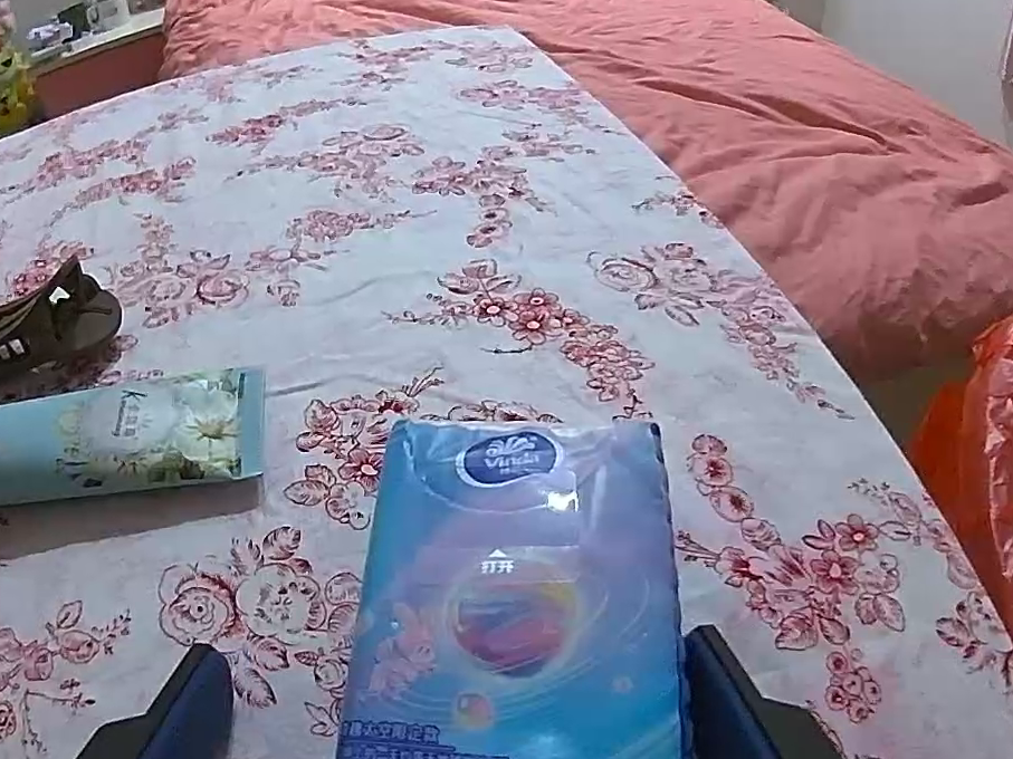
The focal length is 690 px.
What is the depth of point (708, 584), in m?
0.129
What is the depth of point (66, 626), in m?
0.128
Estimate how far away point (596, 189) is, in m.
0.219
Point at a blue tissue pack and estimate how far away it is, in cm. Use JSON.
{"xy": [515, 683], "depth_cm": 9.8}
